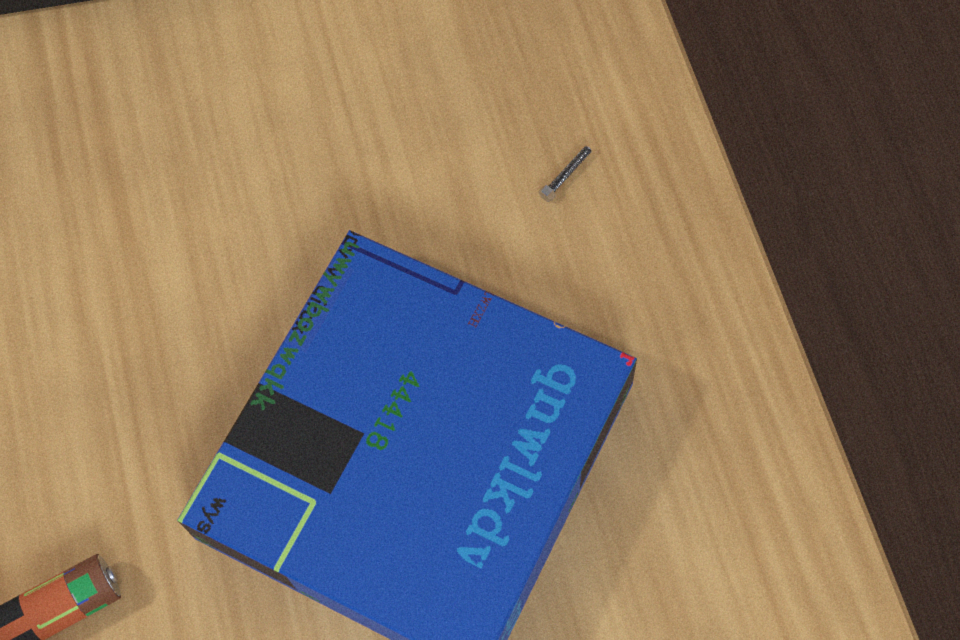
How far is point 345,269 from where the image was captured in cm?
40.7

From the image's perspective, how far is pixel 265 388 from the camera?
39.4 cm

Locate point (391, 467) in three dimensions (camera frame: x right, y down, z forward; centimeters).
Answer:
(-2.4, 4.0, 38.4)

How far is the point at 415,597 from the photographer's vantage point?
370 mm

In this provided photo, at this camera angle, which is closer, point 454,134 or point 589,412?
point 589,412

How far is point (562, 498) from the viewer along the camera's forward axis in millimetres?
379

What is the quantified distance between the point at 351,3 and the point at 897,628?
26.3cm

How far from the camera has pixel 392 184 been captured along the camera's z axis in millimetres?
444

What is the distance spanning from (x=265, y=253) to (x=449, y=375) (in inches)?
3.20

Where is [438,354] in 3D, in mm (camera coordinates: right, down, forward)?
(-12, 10, 396)

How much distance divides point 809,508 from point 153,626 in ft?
0.618

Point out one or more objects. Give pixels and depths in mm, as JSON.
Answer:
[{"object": "battery", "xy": [60, 601], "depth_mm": 384}]

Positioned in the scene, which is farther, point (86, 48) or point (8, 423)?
point (86, 48)

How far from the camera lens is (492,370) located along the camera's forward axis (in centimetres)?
39.4

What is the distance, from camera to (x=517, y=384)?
0.392 meters

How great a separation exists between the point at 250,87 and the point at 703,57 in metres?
0.840

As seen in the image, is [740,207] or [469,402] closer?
[469,402]

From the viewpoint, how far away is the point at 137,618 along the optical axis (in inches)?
15.55
